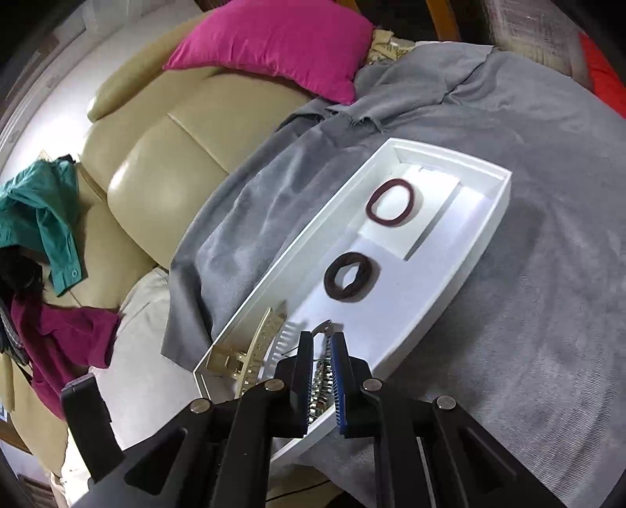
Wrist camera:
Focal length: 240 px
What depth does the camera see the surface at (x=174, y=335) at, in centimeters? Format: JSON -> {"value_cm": 31.8}
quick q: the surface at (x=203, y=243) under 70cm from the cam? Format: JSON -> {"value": true}
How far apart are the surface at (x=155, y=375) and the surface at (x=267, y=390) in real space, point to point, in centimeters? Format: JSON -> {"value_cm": 33.3}
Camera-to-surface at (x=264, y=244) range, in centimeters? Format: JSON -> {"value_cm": 29.1}
